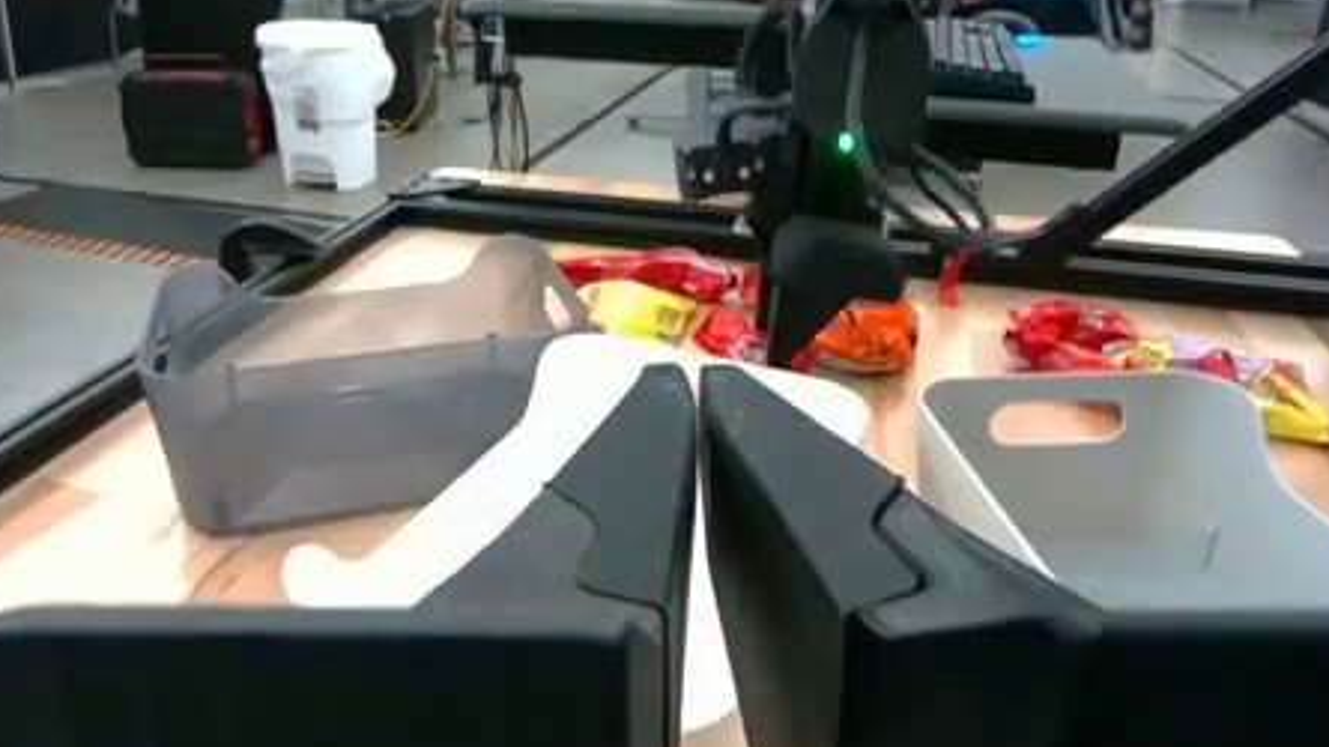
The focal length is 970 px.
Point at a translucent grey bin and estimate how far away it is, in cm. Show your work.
Location: (332, 395)
Edges: (151, 407), (535, 369)
Size in pixels = √((535 - 151)² + (407 - 369)²) = 386 px
Real size ≈ 15.8 cm
Depth = focal length · real size / size in pixels = 970 · 15.8 / 386 = 39.7 cm
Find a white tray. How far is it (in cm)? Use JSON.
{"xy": [583, 377], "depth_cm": 42.4}
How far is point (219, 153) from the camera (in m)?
4.061
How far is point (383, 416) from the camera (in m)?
0.418
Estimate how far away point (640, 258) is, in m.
0.684
